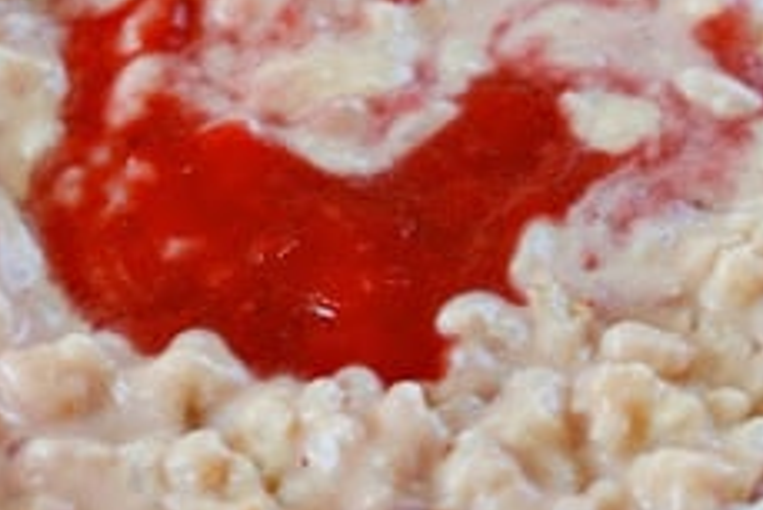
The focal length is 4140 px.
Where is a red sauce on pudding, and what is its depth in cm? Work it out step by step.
Pixel: (284, 218)
Edge pixels: (31, 191), (564, 211)
Size in pixels = sqrt((564 - 31)^2 + (211 - 191)^2) = 533 px
Actual size ≈ 5.9 cm
Depth = focal length * actual size / size in pixels = 4140 * 5.9 / 533 = 45.8 cm
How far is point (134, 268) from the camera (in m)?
0.451
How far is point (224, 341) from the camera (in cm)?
44.4
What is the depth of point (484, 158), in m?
0.461
